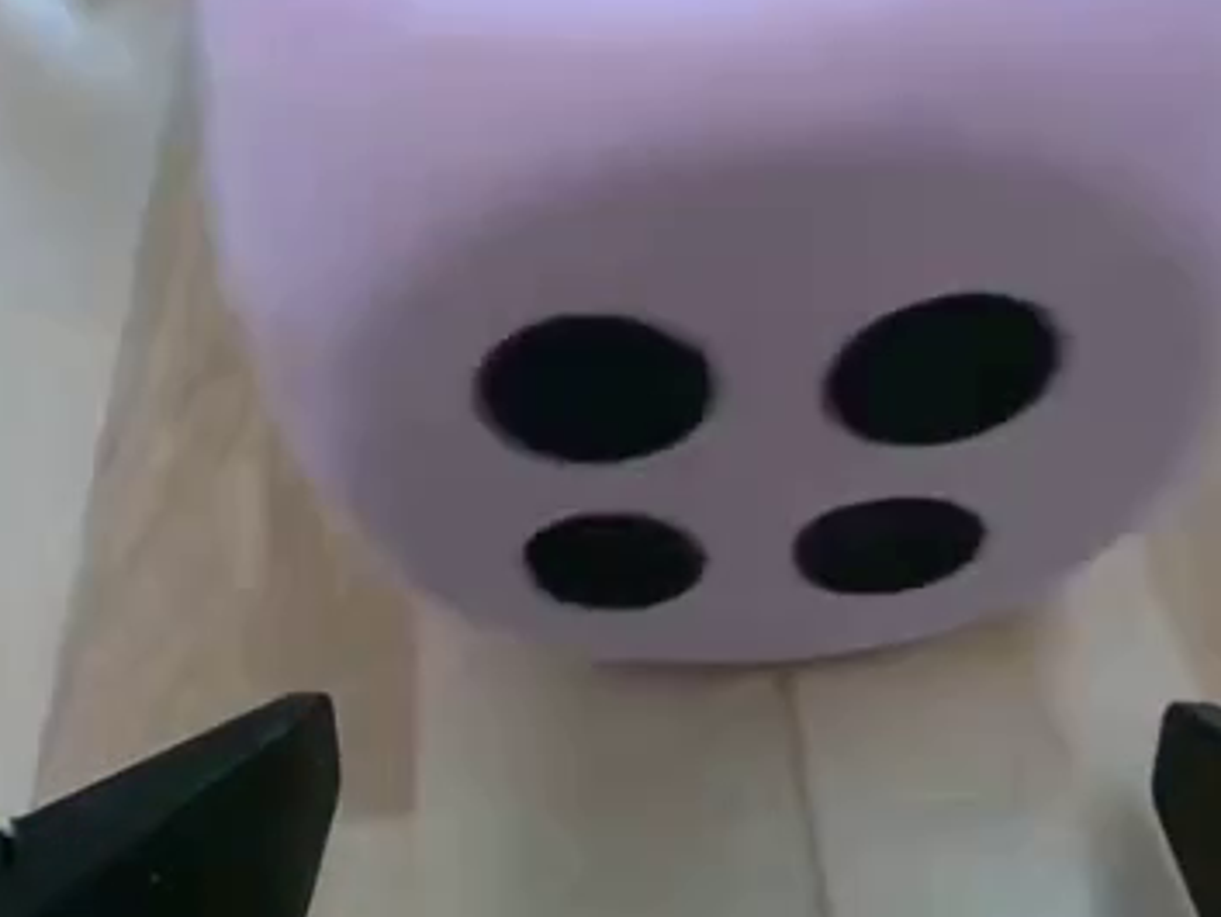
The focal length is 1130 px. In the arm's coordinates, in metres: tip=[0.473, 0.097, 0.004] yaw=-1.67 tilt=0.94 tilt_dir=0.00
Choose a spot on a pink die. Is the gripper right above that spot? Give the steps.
Pink die: pixel (759, 223)
Spot straight below the gripper: (764, 798)
Offset right in the picture ≈ 0.003 m
Offset up in the picture ≈ 0.015 m
Picture right, in the arm's axes = (cos(yaw), sin(yaw)) = (cos(-1.67), sin(-1.67)) = (-0.099, -0.995)
Picture up, in the arm's axes = (-sin(yaw), cos(yaw)) = (0.995, -0.099)
Move = offset right * picture right + offset up * picture up = 0.003 * (-0.099, -0.995) + 0.015 * (0.995, -0.099) = (0.015, -0.004) m
New position = tip + move = (0.473, 0.097) + (0.015, -0.004) = (0.488, 0.093) m
Length of the move = sqrt(0.015^2 + (-0.004)^2) = 0.016 m
Lined up (within 0.02 m)? 0.016 < 0.02, so yes
